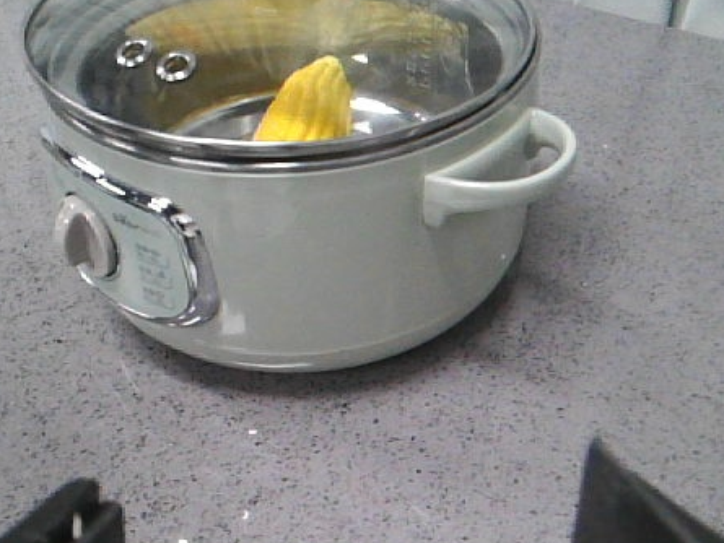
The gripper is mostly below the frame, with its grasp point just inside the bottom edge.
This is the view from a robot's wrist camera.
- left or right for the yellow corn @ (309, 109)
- left
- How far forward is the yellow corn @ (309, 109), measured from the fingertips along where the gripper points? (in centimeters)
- 33.6 centimeters
